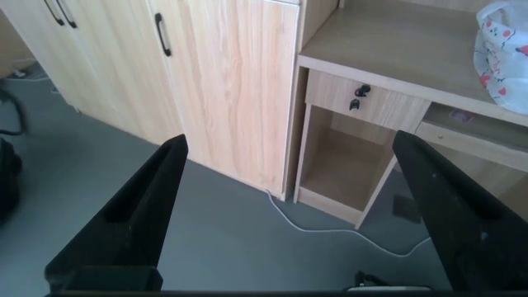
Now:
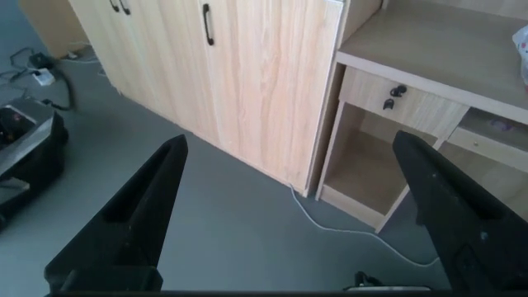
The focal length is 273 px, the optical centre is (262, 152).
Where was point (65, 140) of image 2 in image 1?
[18, 168]
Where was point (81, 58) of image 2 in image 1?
[29, 76]
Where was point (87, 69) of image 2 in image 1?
[38, 88]
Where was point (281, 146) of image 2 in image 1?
[253, 153]
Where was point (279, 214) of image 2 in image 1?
[258, 221]
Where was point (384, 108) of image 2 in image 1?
[351, 108]
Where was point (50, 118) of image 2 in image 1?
out of view
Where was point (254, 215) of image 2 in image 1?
[233, 226]
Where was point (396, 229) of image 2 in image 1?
[374, 223]
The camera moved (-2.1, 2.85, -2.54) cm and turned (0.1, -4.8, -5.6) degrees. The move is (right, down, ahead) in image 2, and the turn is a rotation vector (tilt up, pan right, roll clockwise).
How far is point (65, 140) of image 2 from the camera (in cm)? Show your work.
Match in image 1: (18, 168)
Lens distortion: small
With the camera's turn undone = (18, 168) rotated by (-0.1, 4.8, 5.6) degrees = (56, 146)
Disparity in x = 56 - 65 = -9 px, too small to triangulate
Estimated depth ~ 132.0 cm
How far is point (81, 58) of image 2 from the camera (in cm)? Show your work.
Match in image 1: (29, 76)
Lens distortion: small
With the camera's turn undone = (29, 76) rotated by (-0.1, 4.8, 5.6) degrees = (74, 61)
Disparity in x = 74 - 81 = -7 px, too small to triangulate
Estimated depth ~ 172.9 cm
